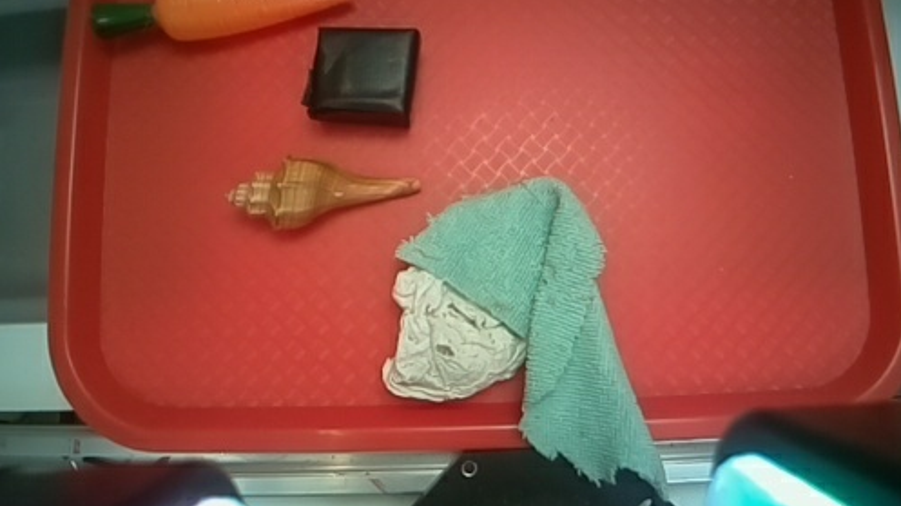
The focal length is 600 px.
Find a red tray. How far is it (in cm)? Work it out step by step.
Position in the image: (756, 176)
Opposite edges: (59, 151), (900, 137)
Apparent span = √((900 − 59)² + (151 − 137)²) = 841 px
Physical span ≈ 39.5 cm
Distance = focal length × physical span ÷ apparent span = 600 × 39.5 ÷ 841 = 28.2 cm
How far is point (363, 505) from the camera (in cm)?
27.3
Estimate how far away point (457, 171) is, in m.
0.28
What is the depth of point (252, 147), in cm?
28.1
